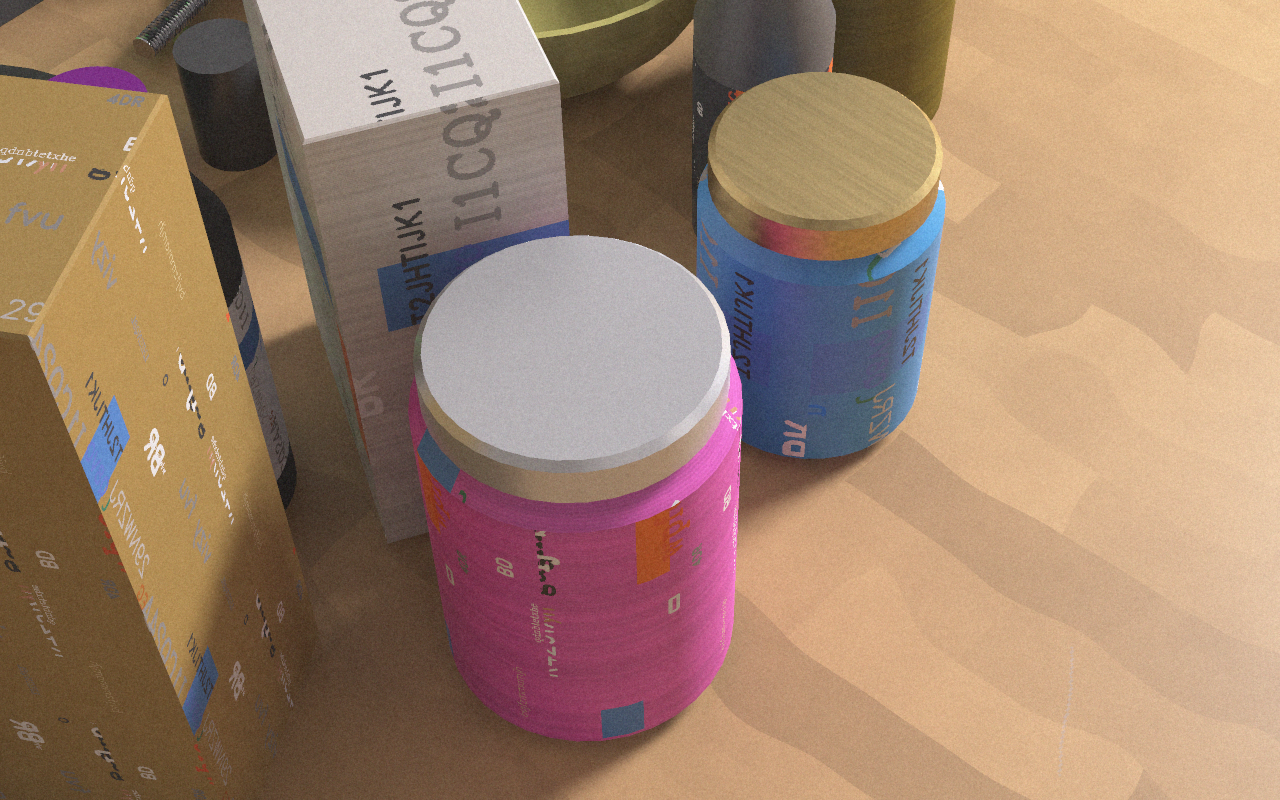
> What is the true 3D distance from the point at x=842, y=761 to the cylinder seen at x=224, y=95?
30.7 centimetres.
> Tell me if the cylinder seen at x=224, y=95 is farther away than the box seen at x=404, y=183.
Yep.
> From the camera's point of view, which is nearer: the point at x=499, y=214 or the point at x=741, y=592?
The point at x=499, y=214.
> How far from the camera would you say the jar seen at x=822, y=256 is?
47.8 centimetres.
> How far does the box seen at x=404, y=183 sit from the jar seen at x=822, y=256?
11.7 centimetres.
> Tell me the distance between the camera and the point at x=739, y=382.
43.5 centimetres.
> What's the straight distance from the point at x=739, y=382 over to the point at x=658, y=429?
4.1 centimetres.
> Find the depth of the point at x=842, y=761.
48.1 centimetres.
